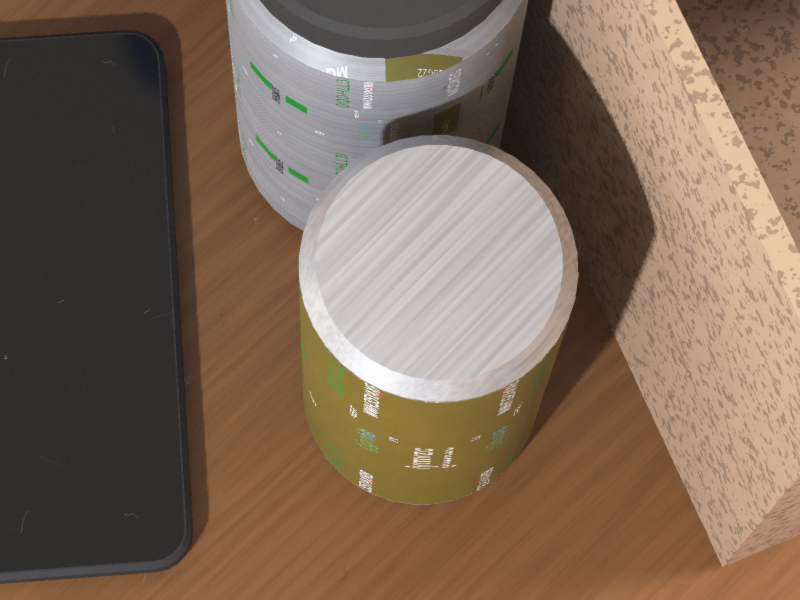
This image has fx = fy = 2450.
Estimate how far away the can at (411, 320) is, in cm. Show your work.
Actual size ≈ 6.4 cm
Edges: (300, 320), (568, 320)
Apparent size = 568 - 300 = 268 px
Distance from the camera = focal length × actual size / apparent size = 2450 × 6.4 / 268 = 58.5 cm
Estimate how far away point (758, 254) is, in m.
0.53
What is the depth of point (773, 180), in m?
0.71
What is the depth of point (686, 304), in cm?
60.7
